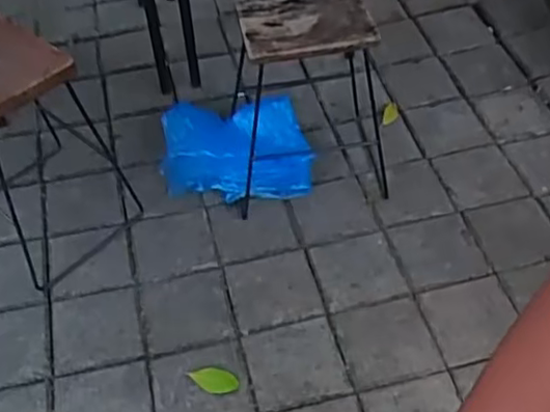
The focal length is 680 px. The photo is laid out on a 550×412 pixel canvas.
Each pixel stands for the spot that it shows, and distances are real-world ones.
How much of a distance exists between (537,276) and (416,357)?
0.402m

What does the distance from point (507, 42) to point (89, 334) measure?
1.621m

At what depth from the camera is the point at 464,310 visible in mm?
1613

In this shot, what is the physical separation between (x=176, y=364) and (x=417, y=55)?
1.305 m

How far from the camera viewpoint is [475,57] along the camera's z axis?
87.75 inches

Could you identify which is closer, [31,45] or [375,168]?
[31,45]

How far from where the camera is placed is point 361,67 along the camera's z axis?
2.214 metres

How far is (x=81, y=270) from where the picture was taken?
171.7cm

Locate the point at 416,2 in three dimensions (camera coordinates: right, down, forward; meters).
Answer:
(0.503, -0.721, 2.436)

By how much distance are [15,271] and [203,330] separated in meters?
0.509

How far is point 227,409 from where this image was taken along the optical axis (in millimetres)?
1456

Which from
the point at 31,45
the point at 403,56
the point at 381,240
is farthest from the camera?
the point at 403,56

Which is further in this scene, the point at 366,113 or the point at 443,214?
the point at 366,113

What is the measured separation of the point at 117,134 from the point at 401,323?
104.3 cm

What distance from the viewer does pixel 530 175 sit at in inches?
74.46

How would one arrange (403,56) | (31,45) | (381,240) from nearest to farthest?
(31,45)
(381,240)
(403,56)

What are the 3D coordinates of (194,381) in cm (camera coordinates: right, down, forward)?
(-17.9, 39.0, 149.6)

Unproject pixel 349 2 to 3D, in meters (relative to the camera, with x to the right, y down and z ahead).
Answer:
(0.174, -0.476, 1.605)

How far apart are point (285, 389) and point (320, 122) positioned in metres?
0.973

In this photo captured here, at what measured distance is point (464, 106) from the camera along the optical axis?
82.57 inches

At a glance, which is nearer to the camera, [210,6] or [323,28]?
[323,28]

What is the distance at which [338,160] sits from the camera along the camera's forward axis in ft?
6.278

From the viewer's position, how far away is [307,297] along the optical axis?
65.06 inches
